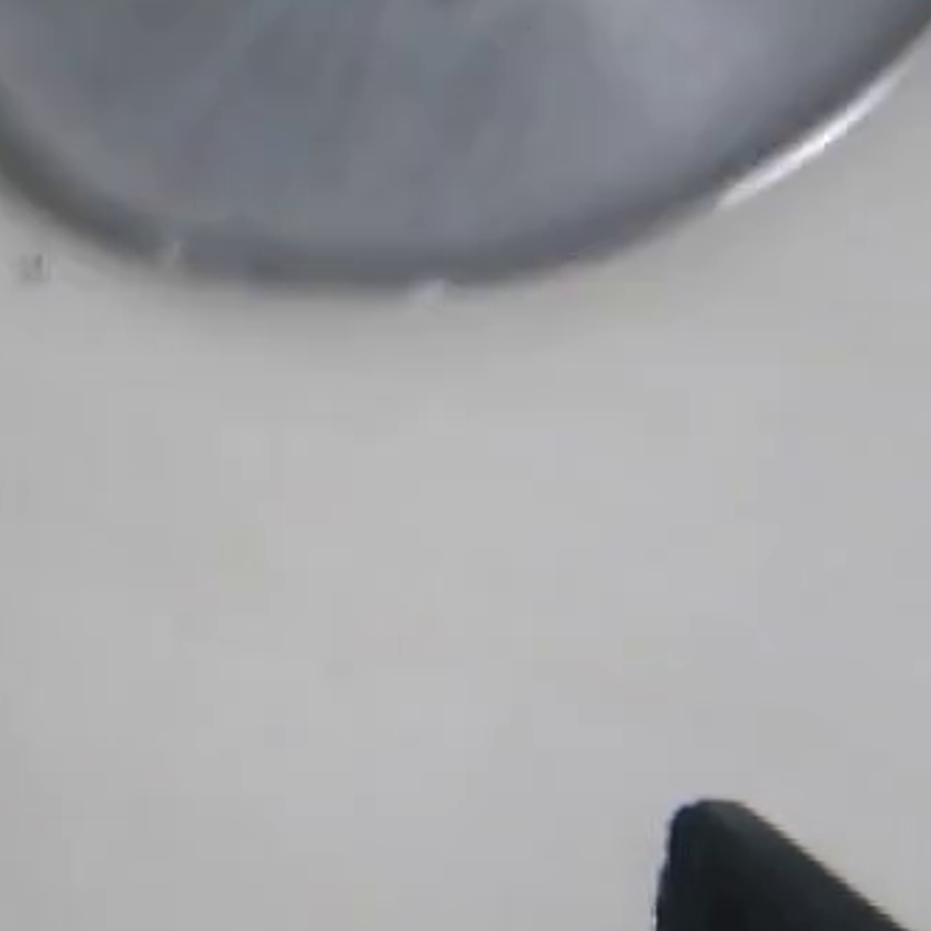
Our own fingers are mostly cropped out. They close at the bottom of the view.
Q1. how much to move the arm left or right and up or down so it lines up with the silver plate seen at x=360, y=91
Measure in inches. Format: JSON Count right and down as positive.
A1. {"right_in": 0.5, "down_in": -2.2}

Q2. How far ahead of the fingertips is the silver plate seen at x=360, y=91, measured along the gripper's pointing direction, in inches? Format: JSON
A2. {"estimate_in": 8.5}

